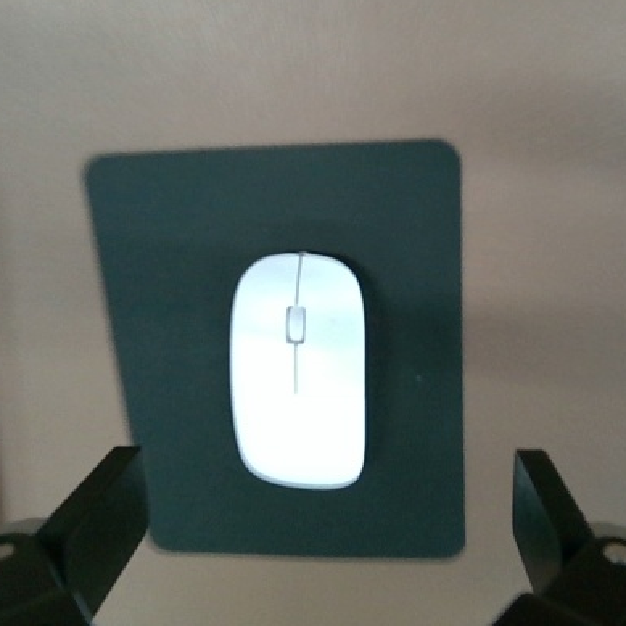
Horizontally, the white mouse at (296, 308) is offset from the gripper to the left.
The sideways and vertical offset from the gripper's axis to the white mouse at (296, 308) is 0.8 inches left and 1.1 inches up.
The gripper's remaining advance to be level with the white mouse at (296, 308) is 3.7 inches.
